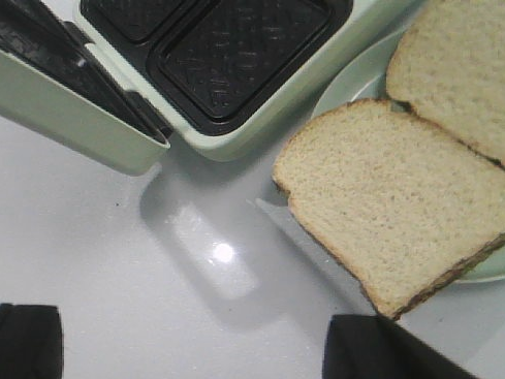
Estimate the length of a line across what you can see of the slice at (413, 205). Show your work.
Physical size ≈ 13.2 cm
Edge pixels: (329, 112), (470, 268)
Size in pixels = √((470 - 329)² + (268 - 112)²) = 210 px
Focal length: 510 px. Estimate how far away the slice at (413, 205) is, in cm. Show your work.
Depth = focal length × physical size / size in pixels = 510 × 13.2 / 210 = 32.1 cm
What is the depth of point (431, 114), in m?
0.32
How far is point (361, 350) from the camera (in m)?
0.10
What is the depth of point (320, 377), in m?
0.32
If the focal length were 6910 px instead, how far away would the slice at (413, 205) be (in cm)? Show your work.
Depth = focal length × physical size / size in pixels = 6910 × 13.2 / 210 = 434.3 cm
